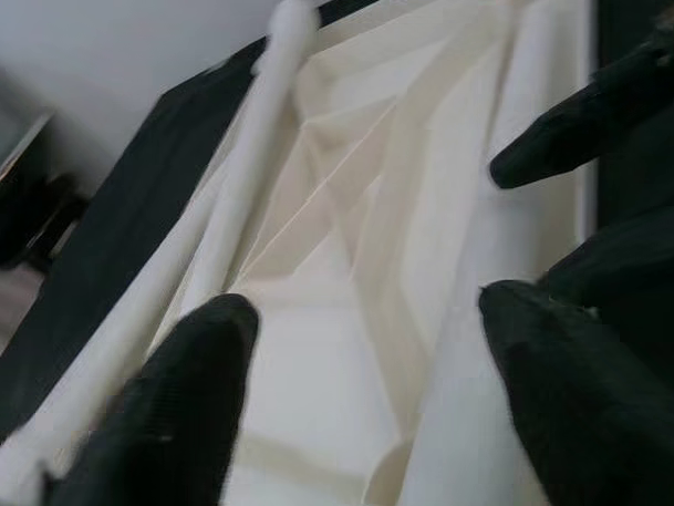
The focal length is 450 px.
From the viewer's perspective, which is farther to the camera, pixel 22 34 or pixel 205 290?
pixel 22 34

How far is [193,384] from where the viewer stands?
73 millimetres

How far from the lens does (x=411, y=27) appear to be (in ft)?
1.363

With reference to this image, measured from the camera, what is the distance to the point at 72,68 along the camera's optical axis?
0.897 meters

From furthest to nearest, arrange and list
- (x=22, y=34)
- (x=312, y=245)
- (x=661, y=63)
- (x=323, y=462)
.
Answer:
1. (x=22, y=34)
2. (x=312, y=245)
3. (x=323, y=462)
4. (x=661, y=63)

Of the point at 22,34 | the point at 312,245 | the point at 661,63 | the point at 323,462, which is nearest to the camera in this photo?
the point at 661,63

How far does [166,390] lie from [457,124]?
0.996 ft

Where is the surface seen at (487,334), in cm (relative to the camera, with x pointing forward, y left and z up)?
(9.6, -3.2, -1.7)

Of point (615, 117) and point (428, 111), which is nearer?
point (615, 117)

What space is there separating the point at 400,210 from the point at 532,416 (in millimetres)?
234

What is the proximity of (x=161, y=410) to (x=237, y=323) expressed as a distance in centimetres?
2.6

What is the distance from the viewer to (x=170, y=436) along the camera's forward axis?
64 millimetres

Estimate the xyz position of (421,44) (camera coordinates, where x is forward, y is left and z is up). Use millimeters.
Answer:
(414, -77, 191)

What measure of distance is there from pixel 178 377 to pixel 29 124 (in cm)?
111.3

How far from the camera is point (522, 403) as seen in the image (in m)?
0.078

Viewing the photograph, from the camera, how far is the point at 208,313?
8.9cm

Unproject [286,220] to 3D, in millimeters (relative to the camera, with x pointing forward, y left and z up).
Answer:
(364, 41, 25)

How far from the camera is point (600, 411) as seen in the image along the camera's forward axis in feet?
0.199

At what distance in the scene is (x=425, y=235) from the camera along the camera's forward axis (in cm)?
28.6

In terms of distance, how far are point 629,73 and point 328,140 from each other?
271mm

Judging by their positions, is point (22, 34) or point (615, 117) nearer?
point (615, 117)

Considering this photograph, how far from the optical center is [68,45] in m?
0.859
